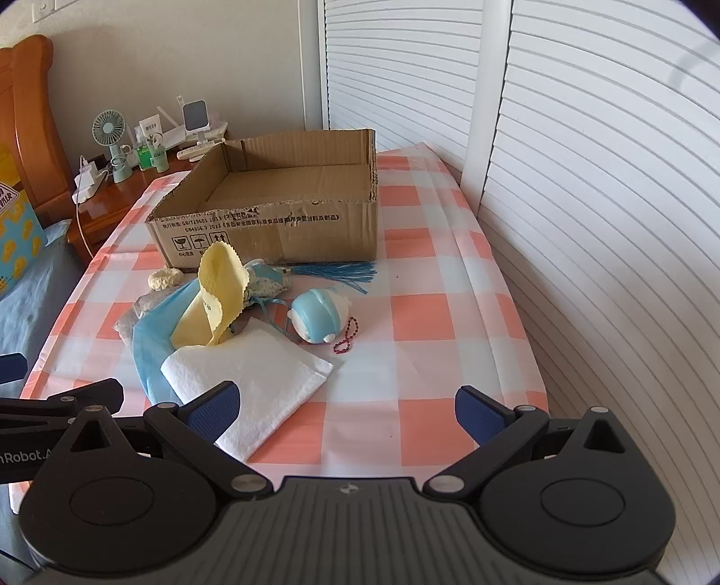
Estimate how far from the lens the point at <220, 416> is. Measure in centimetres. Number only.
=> 11.0
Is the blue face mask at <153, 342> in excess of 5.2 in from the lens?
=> yep
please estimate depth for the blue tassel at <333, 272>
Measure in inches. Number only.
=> 14.0
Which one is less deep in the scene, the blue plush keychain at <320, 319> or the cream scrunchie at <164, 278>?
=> blue plush keychain
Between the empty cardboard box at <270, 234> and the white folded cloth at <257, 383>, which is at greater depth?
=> empty cardboard box
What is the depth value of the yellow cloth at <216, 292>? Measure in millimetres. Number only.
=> 256
